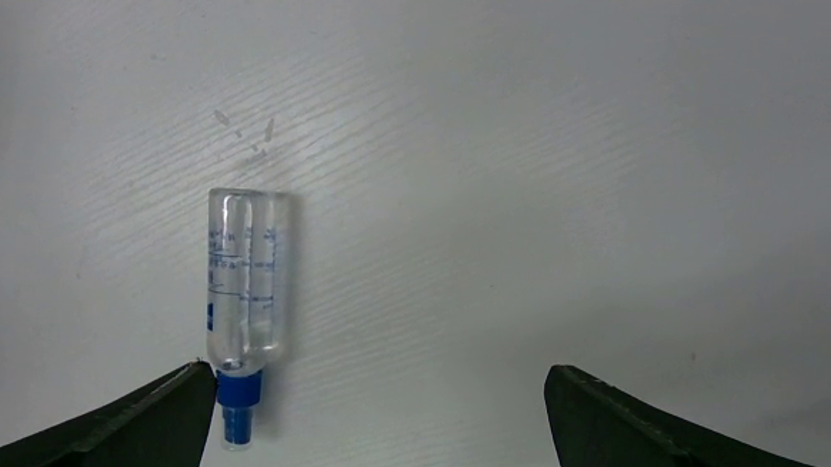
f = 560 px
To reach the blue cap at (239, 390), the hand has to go left.
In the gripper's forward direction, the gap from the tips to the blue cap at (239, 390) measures 6cm.
